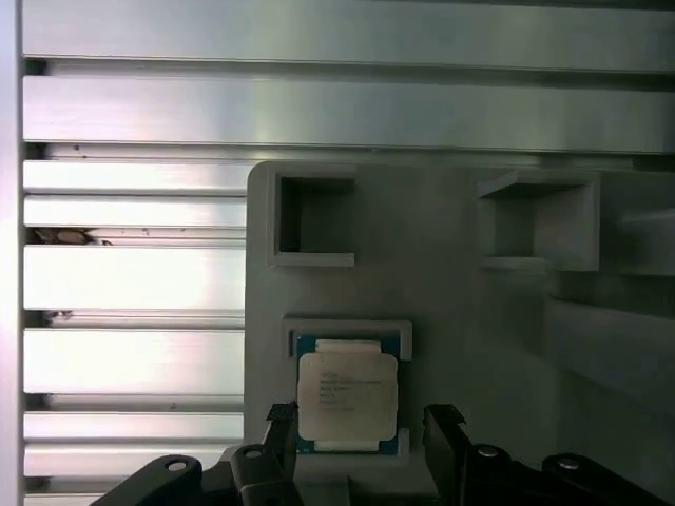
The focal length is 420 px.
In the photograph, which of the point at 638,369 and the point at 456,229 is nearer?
the point at 638,369

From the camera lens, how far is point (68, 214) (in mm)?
196

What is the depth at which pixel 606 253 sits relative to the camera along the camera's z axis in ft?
0.643

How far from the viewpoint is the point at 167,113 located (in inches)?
7.70

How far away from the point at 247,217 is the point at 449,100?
0.365 feet

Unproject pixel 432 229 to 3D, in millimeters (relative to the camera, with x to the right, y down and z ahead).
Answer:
(44, -13, 193)

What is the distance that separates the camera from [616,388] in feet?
0.499

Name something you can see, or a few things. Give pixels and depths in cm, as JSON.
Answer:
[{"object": "cpu", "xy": [348, 392], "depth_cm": 17.9}]

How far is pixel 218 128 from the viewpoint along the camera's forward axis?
7.73 inches

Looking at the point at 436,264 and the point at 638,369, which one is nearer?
the point at 638,369

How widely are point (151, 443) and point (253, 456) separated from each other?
126 mm

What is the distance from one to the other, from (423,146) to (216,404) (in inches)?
6.24

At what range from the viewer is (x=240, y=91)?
0.644ft

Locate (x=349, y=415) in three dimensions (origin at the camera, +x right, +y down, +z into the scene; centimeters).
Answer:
(0.5, 6.8, 17.9)

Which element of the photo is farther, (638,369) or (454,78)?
(454,78)

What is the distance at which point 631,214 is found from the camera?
0.638 feet

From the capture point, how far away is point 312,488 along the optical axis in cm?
18.7

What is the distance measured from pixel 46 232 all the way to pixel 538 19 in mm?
258
